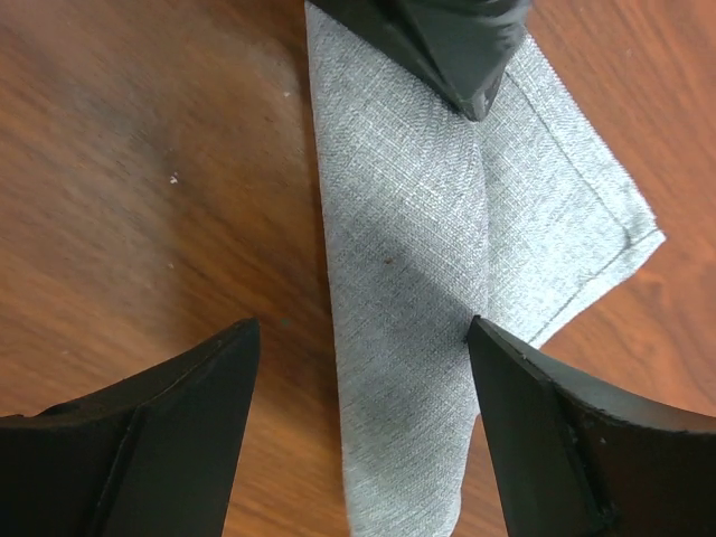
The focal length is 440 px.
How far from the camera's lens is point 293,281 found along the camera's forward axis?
16.7 cm

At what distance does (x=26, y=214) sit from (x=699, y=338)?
295mm

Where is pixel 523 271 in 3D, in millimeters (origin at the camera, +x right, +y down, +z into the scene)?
(64, -2, 181)

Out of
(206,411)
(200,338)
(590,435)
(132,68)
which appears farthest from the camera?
(200,338)

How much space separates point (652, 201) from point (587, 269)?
0.131 feet

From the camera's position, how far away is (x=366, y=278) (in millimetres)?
159

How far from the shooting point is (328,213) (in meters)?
0.154

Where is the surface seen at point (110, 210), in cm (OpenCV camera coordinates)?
(-8.6, -2.2, 14.5)

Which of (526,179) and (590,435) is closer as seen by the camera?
(590,435)

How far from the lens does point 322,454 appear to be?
199mm

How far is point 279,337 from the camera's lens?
174 mm

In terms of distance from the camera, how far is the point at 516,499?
104mm

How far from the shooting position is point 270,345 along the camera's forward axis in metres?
0.174

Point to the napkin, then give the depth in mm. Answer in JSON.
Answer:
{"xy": [414, 280], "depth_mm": 159}

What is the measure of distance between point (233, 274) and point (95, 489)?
0.105 metres

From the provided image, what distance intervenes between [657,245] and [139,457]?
8.19 inches

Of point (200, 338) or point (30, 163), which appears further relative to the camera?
point (200, 338)

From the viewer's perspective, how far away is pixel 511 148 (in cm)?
16.3
